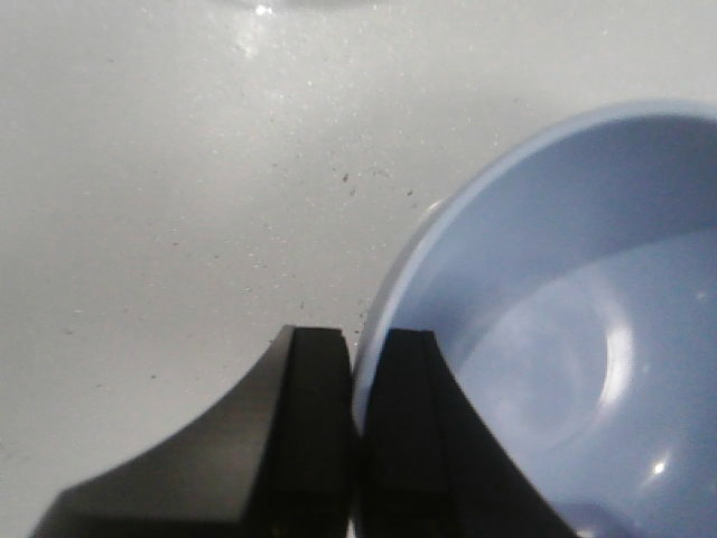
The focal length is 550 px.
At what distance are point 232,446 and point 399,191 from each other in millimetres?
127

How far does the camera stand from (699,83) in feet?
0.595

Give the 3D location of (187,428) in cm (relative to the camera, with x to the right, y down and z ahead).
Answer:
(-2.4, 2.6, 7.9)

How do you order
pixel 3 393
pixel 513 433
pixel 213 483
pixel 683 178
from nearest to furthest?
pixel 213 483 < pixel 683 178 < pixel 513 433 < pixel 3 393

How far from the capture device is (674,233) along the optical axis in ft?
0.533

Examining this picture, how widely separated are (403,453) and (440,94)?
0.449 feet

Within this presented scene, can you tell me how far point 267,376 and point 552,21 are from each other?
0.153m

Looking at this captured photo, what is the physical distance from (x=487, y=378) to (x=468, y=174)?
0.067 meters

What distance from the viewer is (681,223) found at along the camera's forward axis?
16.0 centimetres

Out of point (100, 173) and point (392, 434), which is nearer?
point (392, 434)

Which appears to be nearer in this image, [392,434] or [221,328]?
[392,434]

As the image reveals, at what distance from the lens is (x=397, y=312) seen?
0.148m

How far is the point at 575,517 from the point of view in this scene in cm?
16.6

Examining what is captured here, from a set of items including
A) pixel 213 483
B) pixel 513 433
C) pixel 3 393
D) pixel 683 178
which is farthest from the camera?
pixel 3 393

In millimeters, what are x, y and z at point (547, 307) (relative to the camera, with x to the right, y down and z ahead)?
(59, 20, 174)

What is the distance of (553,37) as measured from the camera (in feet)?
0.602

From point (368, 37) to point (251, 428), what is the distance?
147mm

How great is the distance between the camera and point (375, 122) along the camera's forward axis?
0.188m

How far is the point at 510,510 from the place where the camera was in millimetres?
66

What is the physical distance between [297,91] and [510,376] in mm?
118

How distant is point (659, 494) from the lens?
0.166 meters

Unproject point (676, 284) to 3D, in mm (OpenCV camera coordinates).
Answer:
(95, 12, 167)
